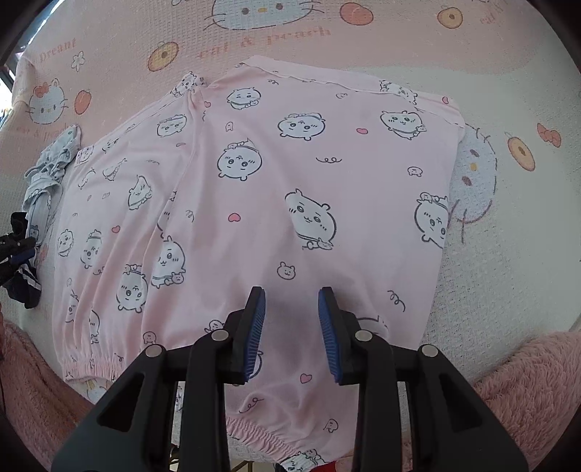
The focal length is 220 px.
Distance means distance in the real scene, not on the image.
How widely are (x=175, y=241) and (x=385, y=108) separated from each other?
23.7 centimetres

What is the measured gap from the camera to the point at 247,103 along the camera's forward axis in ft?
0.686

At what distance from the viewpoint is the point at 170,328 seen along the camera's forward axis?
0.437 ft

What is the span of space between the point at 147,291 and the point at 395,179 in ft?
0.703

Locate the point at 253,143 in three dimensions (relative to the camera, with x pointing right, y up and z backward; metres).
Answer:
(-0.032, 0.087, -0.182)

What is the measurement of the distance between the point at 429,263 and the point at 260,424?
158mm

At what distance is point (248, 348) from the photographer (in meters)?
0.077

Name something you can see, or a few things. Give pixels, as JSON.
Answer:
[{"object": "patterned bed cover", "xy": [508, 225]}]

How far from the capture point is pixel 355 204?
15.4 centimetres

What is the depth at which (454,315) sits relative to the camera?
124mm

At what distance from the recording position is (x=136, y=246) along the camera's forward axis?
160 mm

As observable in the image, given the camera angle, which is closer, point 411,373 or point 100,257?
point 411,373

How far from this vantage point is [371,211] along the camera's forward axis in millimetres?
151

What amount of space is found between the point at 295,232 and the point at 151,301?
4.62 inches

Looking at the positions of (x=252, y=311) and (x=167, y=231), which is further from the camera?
(x=167, y=231)

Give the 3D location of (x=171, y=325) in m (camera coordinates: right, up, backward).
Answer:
(-0.083, -0.059, -0.134)

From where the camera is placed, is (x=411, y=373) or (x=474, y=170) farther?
(x=474, y=170)

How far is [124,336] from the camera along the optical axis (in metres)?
0.133
